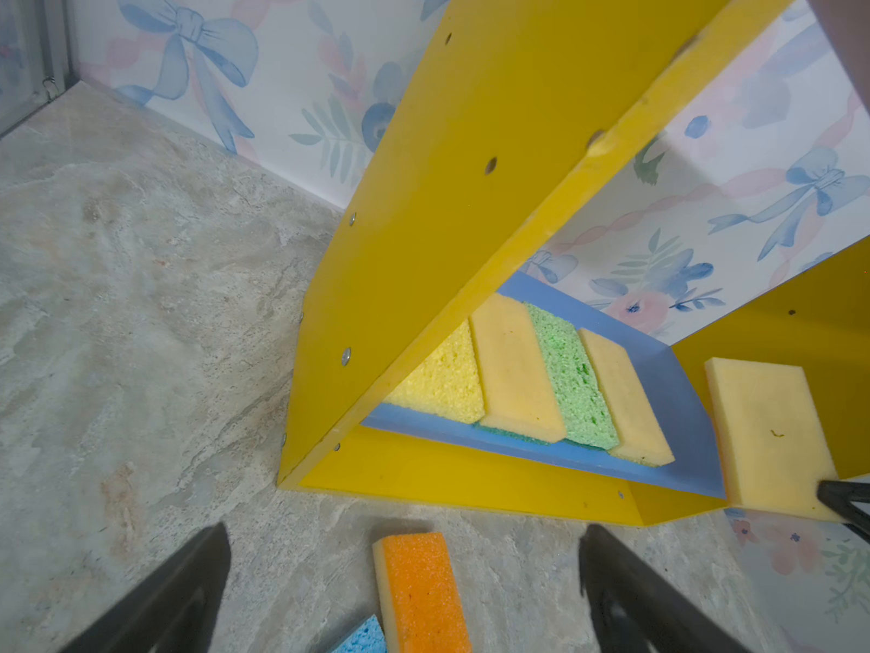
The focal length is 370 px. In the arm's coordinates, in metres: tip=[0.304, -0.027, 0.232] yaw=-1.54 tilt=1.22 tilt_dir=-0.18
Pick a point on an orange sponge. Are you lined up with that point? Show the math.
Orange sponge: pixel (423, 593)
Spot straight below the gripper: (232, 623)
Offset right in the picture ≈ 0.132 m
Offset up in the picture ≈ 0.019 m
Picture right, in the arm's axes = (cos(yaw), sin(yaw)) = (cos(-1.54), sin(-1.54)) = (0.031, -1.000)
Picture up, in the arm's axes = (-sin(yaw), cos(yaw)) = (1.000, 0.031)
Move = offset right × picture right + offset up × picture up = 0.132 × (0.031, -1.000) + 0.019 × (1.000, 0.031) = (0.023, -0.131) m
Goal = tip + move = (0.304, -0.027) + (0.023, -0.131) = (0.327, -0.158) m
Length of the move = √(0.023² + (-0.131)²) = 0.133 m
Lined up (within 0.02 m)? 0.133 ≥ 0.02, so no
